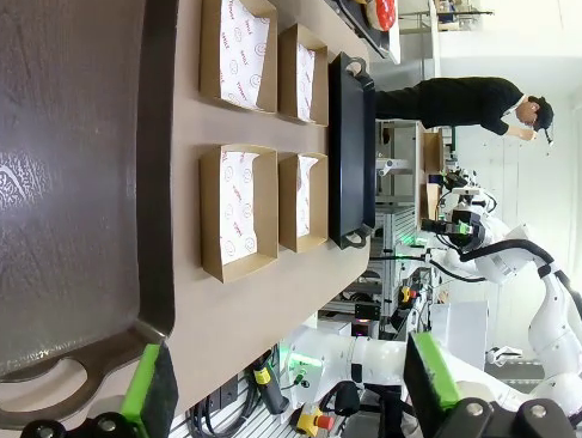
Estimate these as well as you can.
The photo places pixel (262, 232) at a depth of 561 millimetres.
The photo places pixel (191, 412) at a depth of 667 millimetres.
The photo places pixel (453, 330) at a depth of 2524 millimetres.
